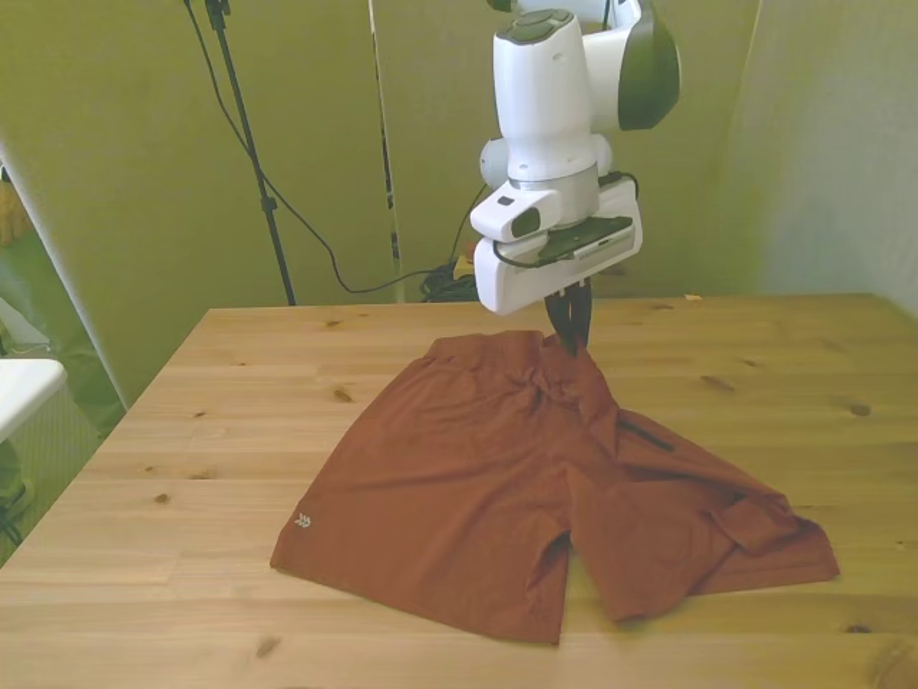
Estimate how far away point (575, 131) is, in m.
0.50
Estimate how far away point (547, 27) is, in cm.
46.9
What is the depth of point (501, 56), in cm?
48.7
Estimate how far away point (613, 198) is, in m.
0.59
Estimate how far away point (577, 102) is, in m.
0.49
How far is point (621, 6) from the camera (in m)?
0.59
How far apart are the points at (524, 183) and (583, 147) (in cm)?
6.2
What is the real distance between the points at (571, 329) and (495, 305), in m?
0.12
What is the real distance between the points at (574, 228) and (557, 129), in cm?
10.2
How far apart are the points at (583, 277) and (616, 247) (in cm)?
4.8
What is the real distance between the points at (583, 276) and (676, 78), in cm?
21.0
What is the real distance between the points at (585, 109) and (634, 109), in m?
0.08
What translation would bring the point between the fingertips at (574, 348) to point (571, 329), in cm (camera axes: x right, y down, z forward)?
-0.9, -2.1, -3.0
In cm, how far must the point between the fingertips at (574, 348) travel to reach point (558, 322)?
4.6
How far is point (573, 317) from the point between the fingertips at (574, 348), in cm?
5.0
